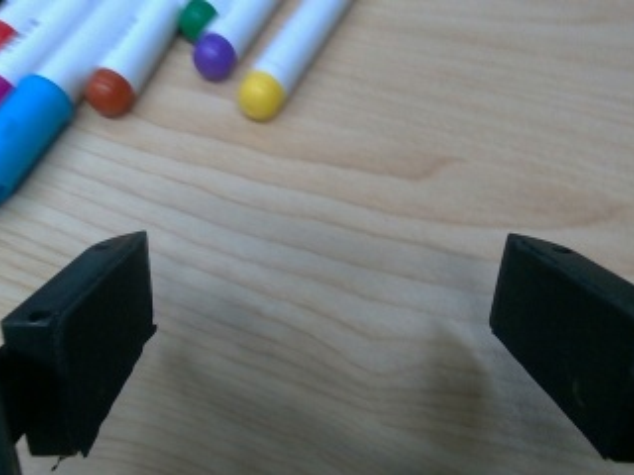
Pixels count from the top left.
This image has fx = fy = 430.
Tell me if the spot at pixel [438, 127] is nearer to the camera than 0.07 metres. Nope
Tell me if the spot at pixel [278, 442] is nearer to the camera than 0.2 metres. Yep
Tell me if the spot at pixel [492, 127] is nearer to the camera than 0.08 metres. Nope
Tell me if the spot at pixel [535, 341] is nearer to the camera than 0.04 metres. Nope
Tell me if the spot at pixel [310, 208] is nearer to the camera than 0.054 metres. Nope
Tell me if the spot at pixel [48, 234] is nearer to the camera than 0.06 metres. Nope
